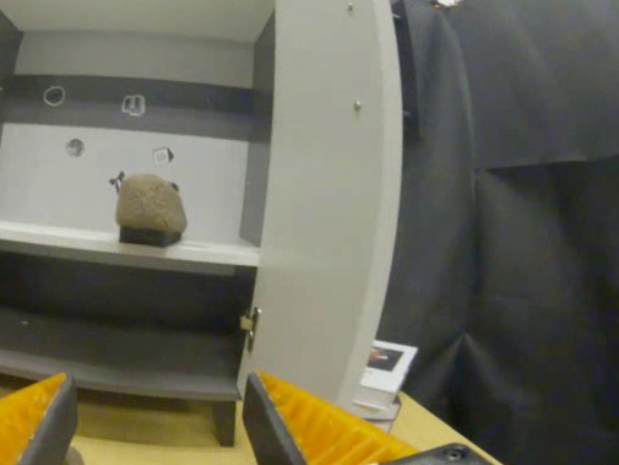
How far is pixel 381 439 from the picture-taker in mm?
101

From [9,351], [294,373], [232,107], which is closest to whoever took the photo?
[294,373]

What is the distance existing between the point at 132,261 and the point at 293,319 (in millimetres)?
432

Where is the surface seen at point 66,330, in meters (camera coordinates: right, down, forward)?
(-0.365, 0.182, 0.508)

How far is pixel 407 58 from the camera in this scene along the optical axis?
3.732ft

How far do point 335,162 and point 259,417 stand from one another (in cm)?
22.2

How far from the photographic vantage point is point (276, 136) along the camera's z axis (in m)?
0.454

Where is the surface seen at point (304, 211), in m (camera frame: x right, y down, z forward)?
(-0.004, -0.021, 0.351)

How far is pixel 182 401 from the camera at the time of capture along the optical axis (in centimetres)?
56.8

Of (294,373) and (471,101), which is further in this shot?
(471,101)

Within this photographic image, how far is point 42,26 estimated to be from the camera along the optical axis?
1.736ft

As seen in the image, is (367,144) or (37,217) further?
(37,217)

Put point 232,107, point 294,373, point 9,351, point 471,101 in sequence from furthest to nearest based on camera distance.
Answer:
1. point 471,101
2. point 232,107
3. point 9,351
4. point 294,373

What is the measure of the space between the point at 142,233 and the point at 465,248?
1.043 meters

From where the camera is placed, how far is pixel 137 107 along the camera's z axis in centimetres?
64.5

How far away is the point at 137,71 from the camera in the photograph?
25.15 inches

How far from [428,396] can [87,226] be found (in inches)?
47.35

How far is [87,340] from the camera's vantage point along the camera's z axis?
494 millimetres

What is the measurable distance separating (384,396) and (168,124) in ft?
2.155

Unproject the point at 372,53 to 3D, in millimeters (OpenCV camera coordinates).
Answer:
(53, -133, 242)

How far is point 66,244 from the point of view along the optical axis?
14.82 inches

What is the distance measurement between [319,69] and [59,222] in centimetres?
56.4

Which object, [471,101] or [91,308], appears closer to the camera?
[91,308]
